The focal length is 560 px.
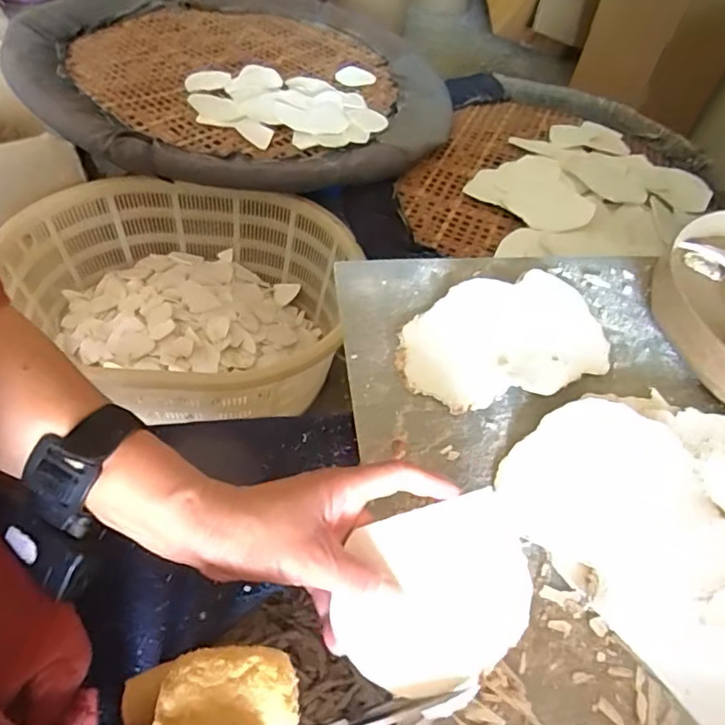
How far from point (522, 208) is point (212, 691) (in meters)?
0.954

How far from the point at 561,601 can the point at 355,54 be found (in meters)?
1.355

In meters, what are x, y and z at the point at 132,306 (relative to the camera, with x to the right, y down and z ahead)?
(-0.420, -0.103, 1.019)

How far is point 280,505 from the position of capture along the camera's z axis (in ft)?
0.971

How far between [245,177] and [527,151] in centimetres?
59.6

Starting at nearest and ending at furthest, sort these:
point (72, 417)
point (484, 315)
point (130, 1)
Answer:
point (72, 417)
point (484, 315)
point (130, 1)

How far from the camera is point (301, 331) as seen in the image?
112.9 cm

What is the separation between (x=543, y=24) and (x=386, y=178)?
1.365m

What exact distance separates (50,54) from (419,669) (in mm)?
1298

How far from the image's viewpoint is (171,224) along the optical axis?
1090mm

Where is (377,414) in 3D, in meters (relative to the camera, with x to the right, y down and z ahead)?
(0.012, 0.040, 0.440)

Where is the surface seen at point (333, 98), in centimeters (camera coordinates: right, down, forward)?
(-6.0, -55.6, 115.5)

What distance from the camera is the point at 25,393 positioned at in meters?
0.290

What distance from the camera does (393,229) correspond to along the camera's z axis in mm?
1007

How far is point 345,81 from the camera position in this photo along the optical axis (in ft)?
4.193

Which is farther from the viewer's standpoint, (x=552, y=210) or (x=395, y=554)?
(x=552, y=210)

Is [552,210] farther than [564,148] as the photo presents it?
No

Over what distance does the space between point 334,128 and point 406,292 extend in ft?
2.292

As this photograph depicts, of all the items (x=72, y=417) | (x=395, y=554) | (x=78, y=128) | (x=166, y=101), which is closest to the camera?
(x=72, y=417)

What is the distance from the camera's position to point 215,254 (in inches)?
44.43

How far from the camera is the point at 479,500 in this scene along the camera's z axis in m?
0.337

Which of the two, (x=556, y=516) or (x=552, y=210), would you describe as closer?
(x=556, y=516)

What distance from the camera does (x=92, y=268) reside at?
3.513ft
